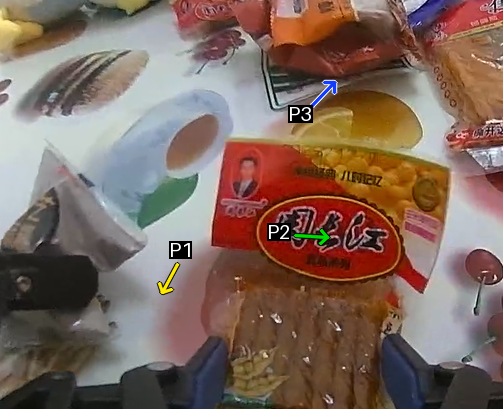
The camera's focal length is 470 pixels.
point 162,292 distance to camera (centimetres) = 19
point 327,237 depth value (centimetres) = 15
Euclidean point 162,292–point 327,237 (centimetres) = 8
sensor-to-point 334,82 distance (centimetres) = 29
